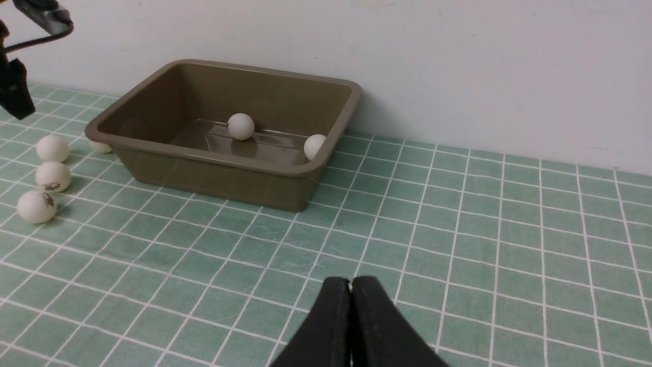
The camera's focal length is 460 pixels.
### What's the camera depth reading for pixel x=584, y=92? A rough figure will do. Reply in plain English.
The estimated depth of pixel x=584, y=92 from the camera is 599 millimeters.

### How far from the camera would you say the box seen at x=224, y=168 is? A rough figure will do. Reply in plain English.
The camera is separated from the box seen at x=224, y=168 by 547 millimeters.

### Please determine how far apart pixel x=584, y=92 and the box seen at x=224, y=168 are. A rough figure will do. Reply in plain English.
Pixel x=584, y=92 and the box seen at x=224, y=168 are 467 millimeters apart.

